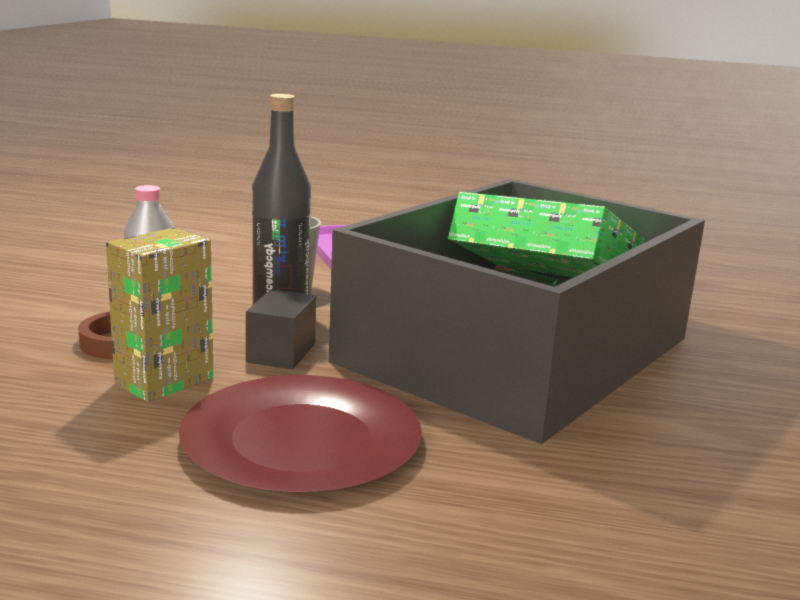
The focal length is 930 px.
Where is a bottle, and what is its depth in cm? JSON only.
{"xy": [281, 210], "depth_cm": 118.2}
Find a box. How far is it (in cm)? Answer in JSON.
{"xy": [280, 328], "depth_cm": 110.4}
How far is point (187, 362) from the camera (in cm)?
104.9
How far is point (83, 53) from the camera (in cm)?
399.8
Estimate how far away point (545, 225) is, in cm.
117.1
